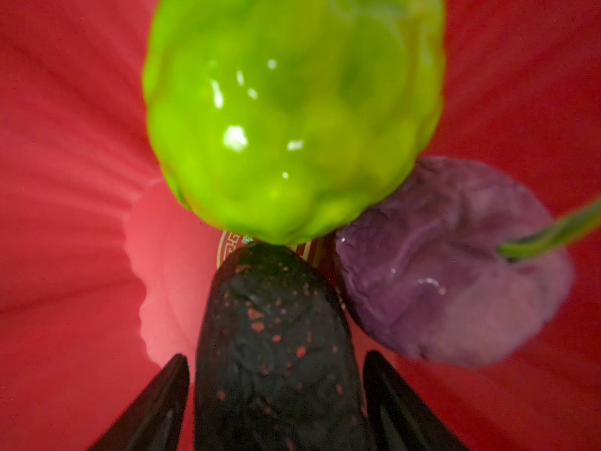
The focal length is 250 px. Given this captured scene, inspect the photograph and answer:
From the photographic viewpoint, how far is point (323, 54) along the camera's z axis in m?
0.035

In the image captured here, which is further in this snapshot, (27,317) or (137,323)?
(137,323)

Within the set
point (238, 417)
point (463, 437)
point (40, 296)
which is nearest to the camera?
point (238, 417)

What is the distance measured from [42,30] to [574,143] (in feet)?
0.545

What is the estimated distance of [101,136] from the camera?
0.275 ft

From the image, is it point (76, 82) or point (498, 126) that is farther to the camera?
point (498, 126)

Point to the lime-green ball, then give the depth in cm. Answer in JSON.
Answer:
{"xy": [292, 118], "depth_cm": 3.8}

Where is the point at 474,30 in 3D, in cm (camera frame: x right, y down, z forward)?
(5.5, -5.9, 8.7)

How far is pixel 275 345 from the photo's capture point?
61 mm

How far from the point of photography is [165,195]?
3.93 inches

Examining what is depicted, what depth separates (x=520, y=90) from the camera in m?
0.092

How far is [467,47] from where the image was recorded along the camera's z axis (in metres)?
0.090

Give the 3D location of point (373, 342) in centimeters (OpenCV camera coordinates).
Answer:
(3.0, 4.7, 11.3)

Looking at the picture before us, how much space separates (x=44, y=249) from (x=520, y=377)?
0.179 meters

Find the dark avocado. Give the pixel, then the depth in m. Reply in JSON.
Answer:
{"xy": [272, 314], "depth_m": 0.063}

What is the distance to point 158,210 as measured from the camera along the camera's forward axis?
0.100 metres

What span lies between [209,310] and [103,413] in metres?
0.067

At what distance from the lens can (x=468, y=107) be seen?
0.099m

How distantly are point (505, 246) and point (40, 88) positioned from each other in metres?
0.130
